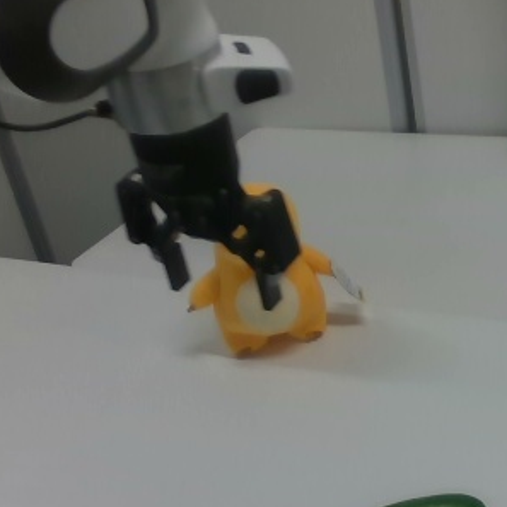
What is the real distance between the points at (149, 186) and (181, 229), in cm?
5.8
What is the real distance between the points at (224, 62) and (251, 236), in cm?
14.3
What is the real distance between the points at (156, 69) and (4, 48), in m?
0.12
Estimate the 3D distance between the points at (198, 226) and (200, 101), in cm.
11.9
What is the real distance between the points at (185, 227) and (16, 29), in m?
0.24
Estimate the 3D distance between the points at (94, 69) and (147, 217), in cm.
23.9
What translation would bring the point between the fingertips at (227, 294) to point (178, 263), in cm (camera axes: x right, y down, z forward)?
-4.2, -2.6, 0.4
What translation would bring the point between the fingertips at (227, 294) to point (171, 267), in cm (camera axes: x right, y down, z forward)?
-4.6, -2.3, -0.4
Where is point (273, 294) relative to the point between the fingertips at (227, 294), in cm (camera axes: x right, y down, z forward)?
4.3, 0.2, -3.7
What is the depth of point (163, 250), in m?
0.85
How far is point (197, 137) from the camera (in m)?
0.74
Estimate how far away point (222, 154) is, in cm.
76.2
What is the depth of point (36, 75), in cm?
61.5
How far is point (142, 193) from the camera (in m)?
0.83
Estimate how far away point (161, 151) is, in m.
0.74
